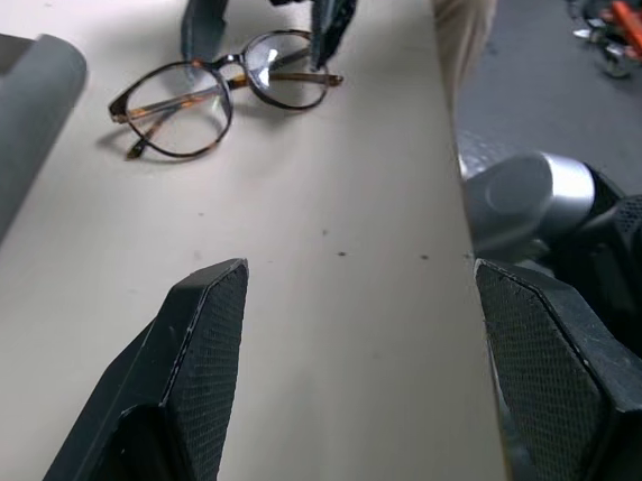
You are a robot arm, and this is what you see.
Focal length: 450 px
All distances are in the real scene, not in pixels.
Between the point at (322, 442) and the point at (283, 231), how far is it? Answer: 8.8 centimeters.
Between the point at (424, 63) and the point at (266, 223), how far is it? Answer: 15.4 centimeters.
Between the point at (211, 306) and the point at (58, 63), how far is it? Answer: 22.7 centimeters.
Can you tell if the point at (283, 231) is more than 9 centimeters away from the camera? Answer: Yes.
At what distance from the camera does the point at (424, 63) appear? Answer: 27.3 centimeters.
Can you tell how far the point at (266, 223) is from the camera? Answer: 20.0 centimeters.
